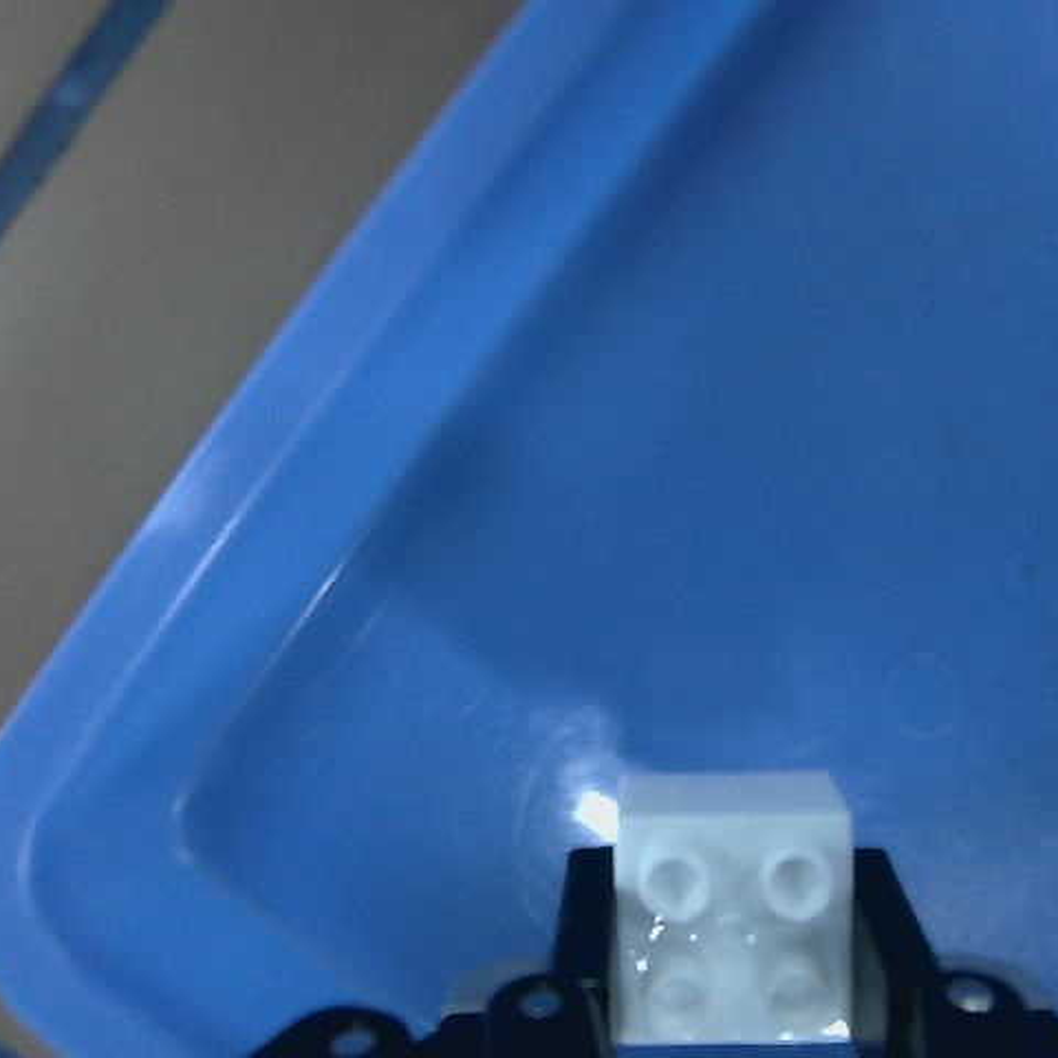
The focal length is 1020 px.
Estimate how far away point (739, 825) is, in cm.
13.4
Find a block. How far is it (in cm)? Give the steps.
Location: (735, 935)
Edges: (616, 909), (851, 909)
Size in pixels = 851 - 616 = 235 px
Real size: about 3.1 cm
Depth = focal length * real size / size in pixels = 1020 * 3.1 / 235 = 13.5 cm
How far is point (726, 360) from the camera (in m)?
0.198
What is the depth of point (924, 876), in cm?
20.3
